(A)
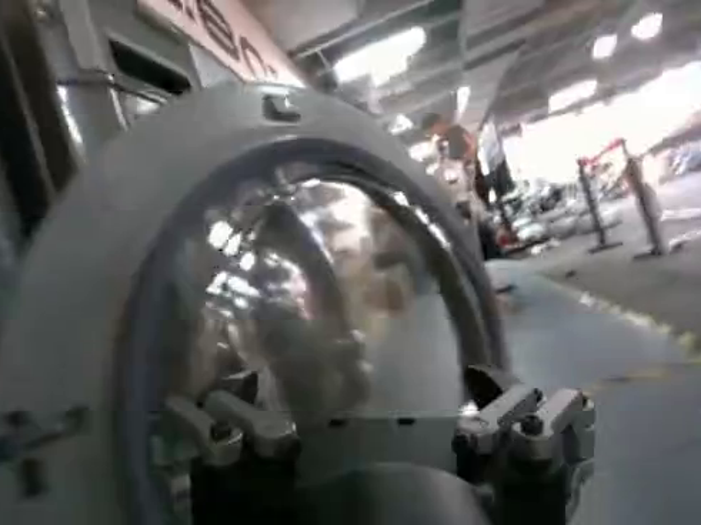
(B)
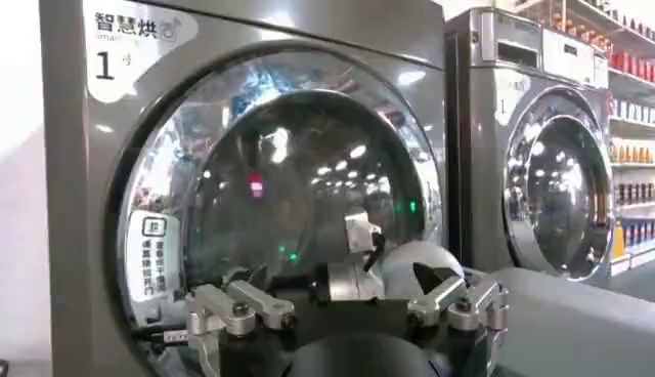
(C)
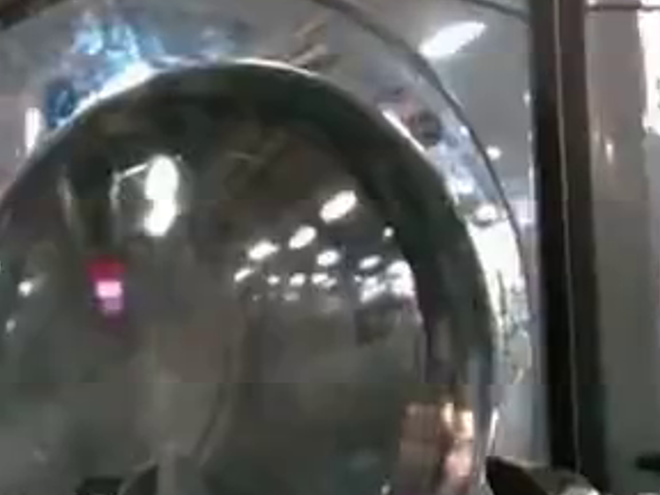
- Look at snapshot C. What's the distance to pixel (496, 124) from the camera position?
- 660 millimeters
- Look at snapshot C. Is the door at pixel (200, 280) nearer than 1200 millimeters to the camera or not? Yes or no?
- Yes
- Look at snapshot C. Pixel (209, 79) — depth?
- 497 millimeters
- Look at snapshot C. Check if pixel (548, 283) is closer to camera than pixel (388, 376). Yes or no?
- No
